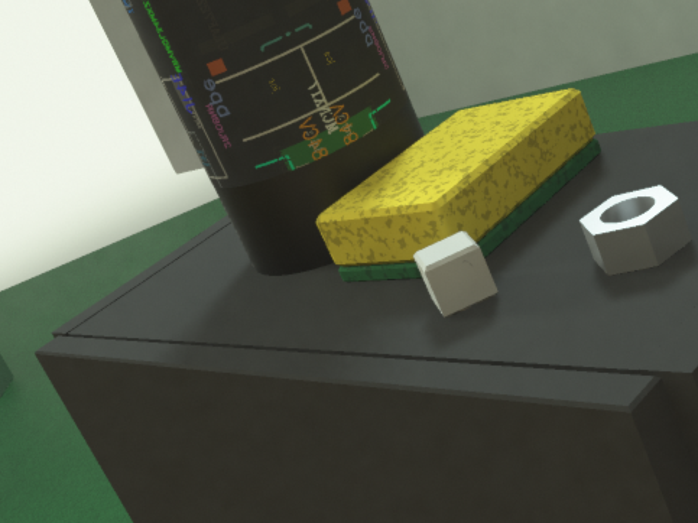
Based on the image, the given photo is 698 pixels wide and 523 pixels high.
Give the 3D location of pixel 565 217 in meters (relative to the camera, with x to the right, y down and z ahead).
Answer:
(0.073, -0.015, 0.369)

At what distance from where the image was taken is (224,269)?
1.578ft

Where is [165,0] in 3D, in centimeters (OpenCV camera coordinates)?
(-6.6, -9.4, 39.9)

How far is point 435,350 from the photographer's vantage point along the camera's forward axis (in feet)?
1.042

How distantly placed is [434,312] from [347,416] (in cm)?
4.2

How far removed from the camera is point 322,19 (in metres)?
0.404

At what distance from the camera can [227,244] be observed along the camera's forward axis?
0.515m

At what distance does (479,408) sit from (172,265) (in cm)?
26.7

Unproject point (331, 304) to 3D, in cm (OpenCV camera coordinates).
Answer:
(-0.6, 1.5, 38.7)

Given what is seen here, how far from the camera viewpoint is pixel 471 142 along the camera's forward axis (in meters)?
0.396

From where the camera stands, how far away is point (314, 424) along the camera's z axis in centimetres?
35.0

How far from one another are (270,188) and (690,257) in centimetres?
17.2

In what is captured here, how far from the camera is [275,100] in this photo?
0.405 meters

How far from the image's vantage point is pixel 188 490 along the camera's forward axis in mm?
451

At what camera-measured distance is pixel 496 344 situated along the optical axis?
305 millimetres
